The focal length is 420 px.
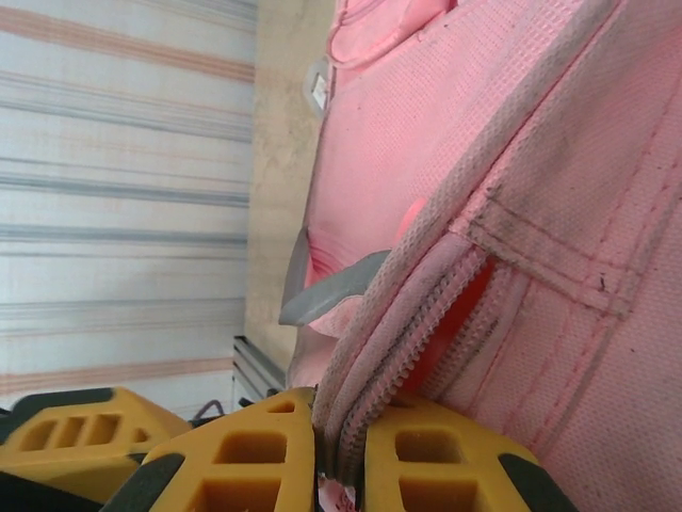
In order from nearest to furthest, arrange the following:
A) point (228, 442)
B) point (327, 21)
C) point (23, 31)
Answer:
1. point (228, 442)
2. point (327, 21)
3. point (23, 31)

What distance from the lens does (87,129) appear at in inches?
24.90

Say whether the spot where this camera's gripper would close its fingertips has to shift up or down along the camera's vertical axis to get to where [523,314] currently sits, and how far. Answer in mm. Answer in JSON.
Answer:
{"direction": "up", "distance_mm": 25}

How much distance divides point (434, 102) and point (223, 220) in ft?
1.982

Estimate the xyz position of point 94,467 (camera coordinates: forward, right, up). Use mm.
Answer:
(125, -76, -65)

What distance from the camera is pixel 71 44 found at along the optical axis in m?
0.614

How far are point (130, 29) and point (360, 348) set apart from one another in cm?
76.2

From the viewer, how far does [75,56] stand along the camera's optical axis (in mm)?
617

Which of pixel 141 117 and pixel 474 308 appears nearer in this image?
pixel 474 308

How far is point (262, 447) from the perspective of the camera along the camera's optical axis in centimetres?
7.3

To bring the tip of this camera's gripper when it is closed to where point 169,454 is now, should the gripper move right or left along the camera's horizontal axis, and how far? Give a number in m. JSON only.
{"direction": "left", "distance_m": 0.027}

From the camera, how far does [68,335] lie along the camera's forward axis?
64.7 centimetres

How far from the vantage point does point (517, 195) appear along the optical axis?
67mm

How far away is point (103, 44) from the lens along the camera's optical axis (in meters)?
0.632

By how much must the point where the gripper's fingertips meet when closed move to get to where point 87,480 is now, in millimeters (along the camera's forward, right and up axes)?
(31, -78, -33)

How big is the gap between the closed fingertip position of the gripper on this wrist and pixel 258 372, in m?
0.574

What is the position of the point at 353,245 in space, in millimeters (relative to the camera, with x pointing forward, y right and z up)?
(244, 6, 5)

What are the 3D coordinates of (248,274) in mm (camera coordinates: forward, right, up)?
(706, -159, -34)

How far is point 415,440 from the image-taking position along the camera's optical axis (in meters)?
0.072

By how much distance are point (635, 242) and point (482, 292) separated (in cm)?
3.9

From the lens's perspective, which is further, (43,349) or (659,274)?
(43,349)

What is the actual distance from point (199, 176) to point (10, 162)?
263 mm

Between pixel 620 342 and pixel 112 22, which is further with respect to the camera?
pixel 112 22

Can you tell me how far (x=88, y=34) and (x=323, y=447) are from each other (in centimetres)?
76.2

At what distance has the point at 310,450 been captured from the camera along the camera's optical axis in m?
0.065

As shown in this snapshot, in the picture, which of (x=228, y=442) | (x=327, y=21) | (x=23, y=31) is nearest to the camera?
(x=228, y=442)

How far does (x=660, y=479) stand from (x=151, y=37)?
2.591 ft
